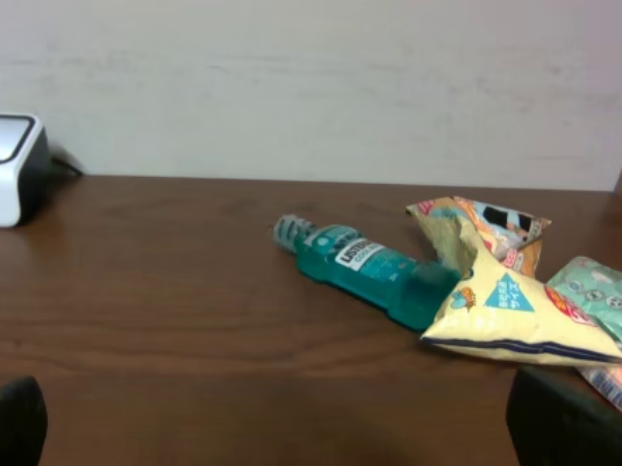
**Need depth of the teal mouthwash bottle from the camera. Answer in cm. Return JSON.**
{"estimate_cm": 37.5}

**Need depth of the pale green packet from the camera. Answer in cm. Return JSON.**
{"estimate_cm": 37.7}

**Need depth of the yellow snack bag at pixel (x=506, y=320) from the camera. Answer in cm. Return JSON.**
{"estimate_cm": 31.1}

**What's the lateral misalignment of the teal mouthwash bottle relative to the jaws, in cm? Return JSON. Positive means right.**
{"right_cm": 11.1}

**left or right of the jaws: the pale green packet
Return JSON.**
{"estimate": "right"}

